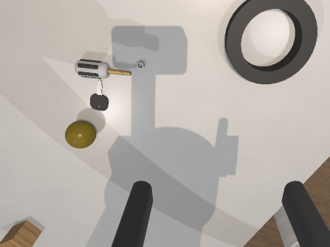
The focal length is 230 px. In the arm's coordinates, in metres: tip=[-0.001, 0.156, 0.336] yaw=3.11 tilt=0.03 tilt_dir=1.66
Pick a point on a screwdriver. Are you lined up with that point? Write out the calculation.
Screwdriver: at (97, 69)
Going straight down, the gripper lands at: (204, 64)
Gap right in the picture ≈ -0.143 m
Gap up in the picture ≈ -0.002 m
Picture right, in the arm's axes = (cos(yaw), sin(yaw)) = (cos(3.11), sin(3.11)) = (-1.000, 0.032)
Picture up, in the arm's axes = (-sin(yaw), cos(yaw)) = (-0.032, -1.000)
Move = gap right × picture right + gap up × picture up = -0.143 × (-1.000, 0.032) + (-0.002) × (-0.032, -1.000) = (0.143, -0.003) m
New position = tip + move = (-0.001, 0.156) + (0.143, -0.003) = (0.142, 0.153) m
Distance to move = √(0.143² + (-0.003)²) = 0.143 m
Lined up (within 0.02 m)? 0.143 ≥ 0.02, so no
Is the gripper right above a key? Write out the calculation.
Key: at (99, 99)
Going straight down, the gripper lands at: (204, 64)
Gap right in the picture ≈ -0.157 m
Gap up in the picture ≈ -0.052 m
Picture right, in the arm's axes = (cos(yaw), sin(yaw)) = (cos(3.11), sin(3.11)) = (-1.000, 0.032)
Picture up, in the arm's axes = (-sin(yaw), cos(yaw)) = (-0.032, -1.000)
Move = gap right × picture right + gap up × picture up = -0.157 × (-1.000, 0.032) + (-0.052) × (-0.032, -1.000) = (0.159, 0.047) m
New position = tip + move = (-0.001, 0.156) + (0.159, 0.047) = (0.158, 0.203) m
Distance to move = √(0.159² + 0.047²) = 0.166 m
Lined up (within 0.02 m)? 0.166 ≥ 0.02, so no
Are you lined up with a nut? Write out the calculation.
Nut: at (139, 66)
Going straight down, the gripper lands at: (204, 64)
Gap right in the picture ≈ -0.092 m
Gap up in the picture ≈ -0.003 m
Picture right, in the arm's axes = (cos(yaw), sin(yaw)) = (cos(3.11), sin(3.11)) = (-1.000, 0.032)
Picture up, in the arm's axes = (-sin(yaw), cos(yaw)) = (-0.032, -1.000)
Move = gap right × picture right + gap up × picture up = -0.092 × (-1.000, 0.032) + (-0.003) × (-0.032, -1.000) = (0.092, 0.000) m
New position = tip + move = (-0.001, 0.156) + (0.092, 0.000) = (0.091, 0.156) m
Distance to move = √(0.092² + 0.000²) = 0.092 m
Lined up (within 0.02 m)? 0.092 ≥ 0.02, so no
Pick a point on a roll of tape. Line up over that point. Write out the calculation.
Roll of tape: at (297, 48)
Going straight down, the gripper lands at: (204, 64)
Gap right in the picture ≈ 0.119 m
Gap up in the picture ≈ 0.026 m
Picture right, in the arm's axes = (cos(yaw), sin(yaw)) = (cos(3.11), sin(3.11)) = (-1.000, 0.032)
Picture up, in the arm's axes = (-sin(yaw), cos(yaw)) = (-0.032, -1.000)
Move = gap right × picture right + gap up × picture up = 0.119 × (-1.000, 0.032) + 0.026 × (-0.032, -1.000) = (-0.120, -0.022) m
New position = tip + move = (-0.001, 0.156) + (-0.120, -0.022) = (-0.121, 0.134) m
Distance to move = √((-0.120)² + (-0.022)²) = 0.122 m
Lined up before moving (within 0.02 m)? 0.122 ≥ 0.02, so no
